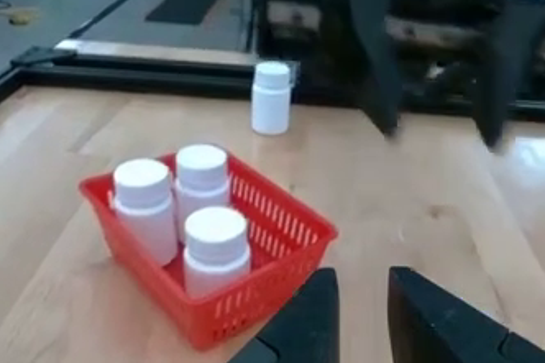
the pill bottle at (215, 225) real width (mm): 39
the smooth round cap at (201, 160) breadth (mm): 35
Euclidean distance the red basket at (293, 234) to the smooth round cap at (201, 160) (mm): 83
